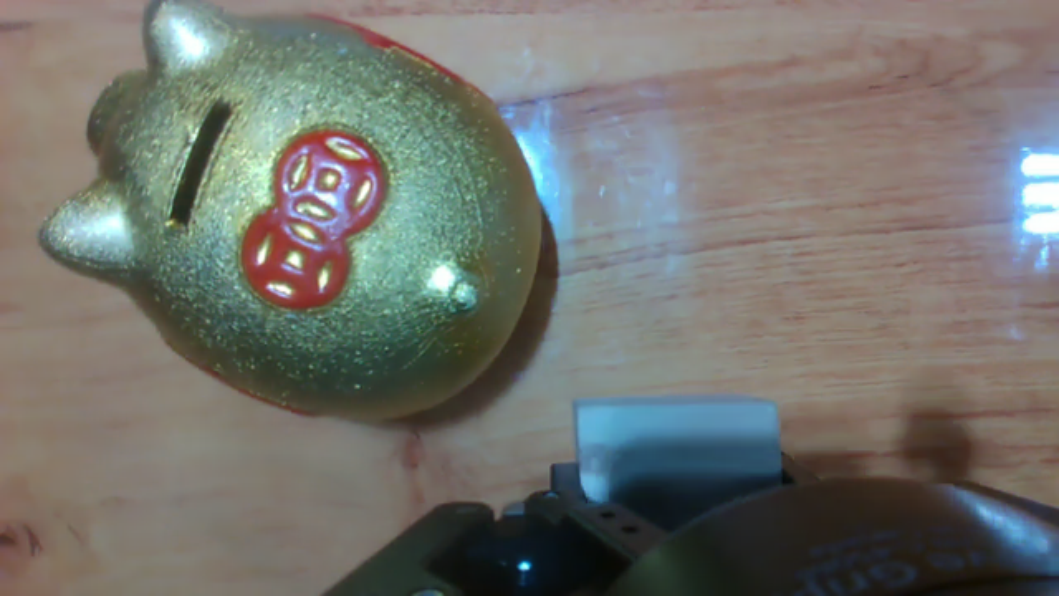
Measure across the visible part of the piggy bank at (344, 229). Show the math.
Actual size ~ 15.6 cm
Edges: (96, 105), (518, 316)
Size in pixels = sqrt((518 - 96)**2 + (316 - 105)**2) = 472 px
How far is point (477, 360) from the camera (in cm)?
24.7
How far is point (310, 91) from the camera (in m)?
0.211
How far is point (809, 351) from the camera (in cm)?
31.8
